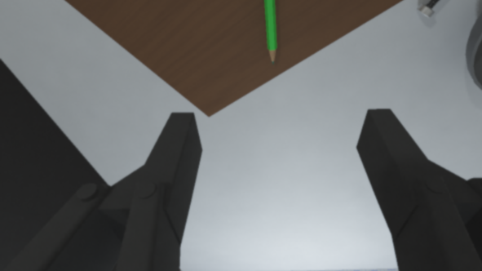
gripper-closest of the bolt seen at (x=432, y=2) and the spot at pixel (x=429, y=77)	the bolt seen at (x=432, y=2)
the spot at pixel (x=187, y=104) approach depth from the gripper tips	186 mm
gripper lateral delta to the spot at pixel (x=187, y=104)	left 100 mm
